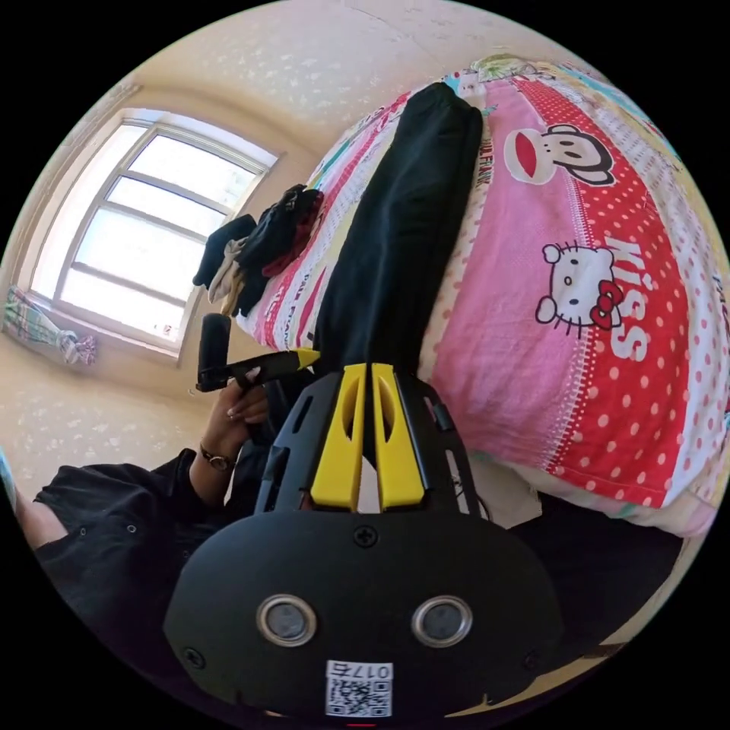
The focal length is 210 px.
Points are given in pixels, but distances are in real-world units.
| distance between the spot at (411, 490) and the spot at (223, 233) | 94.4 cm |
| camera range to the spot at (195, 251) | 111.8 cm |
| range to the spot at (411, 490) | 6.1 cm |
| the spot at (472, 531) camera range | 4.3 cm |
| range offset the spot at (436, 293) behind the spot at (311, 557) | 14.4 cm |
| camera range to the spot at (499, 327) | 13.7 cm |
